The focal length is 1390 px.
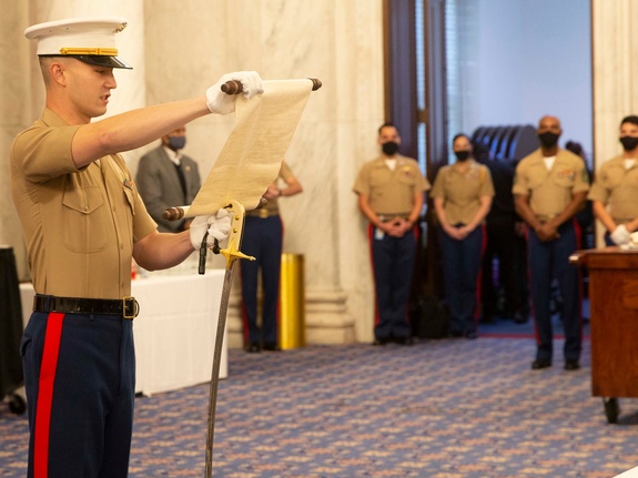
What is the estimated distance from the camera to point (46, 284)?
10.9 ft

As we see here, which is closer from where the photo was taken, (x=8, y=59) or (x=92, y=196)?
(x=92, y=196)

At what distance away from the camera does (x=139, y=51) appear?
1077 centimetres

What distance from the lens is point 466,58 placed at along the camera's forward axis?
18.2m

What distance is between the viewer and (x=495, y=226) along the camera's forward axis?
1350 centimetres

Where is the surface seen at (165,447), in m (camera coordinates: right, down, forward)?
(-0.81, 1.10, 7.36)

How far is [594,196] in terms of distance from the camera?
10.4 metres

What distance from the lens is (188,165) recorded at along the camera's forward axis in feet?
35.9

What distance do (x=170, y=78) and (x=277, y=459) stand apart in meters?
5.80

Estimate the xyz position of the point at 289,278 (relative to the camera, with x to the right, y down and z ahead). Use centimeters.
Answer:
(-26, 35, 1212)

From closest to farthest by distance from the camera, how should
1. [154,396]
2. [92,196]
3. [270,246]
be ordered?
[92,196] → [154,396] → [270,246]

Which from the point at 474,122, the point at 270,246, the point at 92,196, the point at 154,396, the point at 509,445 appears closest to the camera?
the point at 92,196

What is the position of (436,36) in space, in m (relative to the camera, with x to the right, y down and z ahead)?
(1.14, -1.97, 13.60)

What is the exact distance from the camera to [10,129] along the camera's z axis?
10879 millimetres

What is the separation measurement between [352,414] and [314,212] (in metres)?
4.43

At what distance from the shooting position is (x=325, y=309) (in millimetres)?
12570

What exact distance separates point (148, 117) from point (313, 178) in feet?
31.8

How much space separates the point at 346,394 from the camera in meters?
9.28

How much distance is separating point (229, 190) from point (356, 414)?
5356 millimetres

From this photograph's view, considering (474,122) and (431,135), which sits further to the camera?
(474,122)

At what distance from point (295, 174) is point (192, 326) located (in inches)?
132

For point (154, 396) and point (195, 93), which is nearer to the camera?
point (154, 396)

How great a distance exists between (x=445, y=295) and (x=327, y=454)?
19.3ft
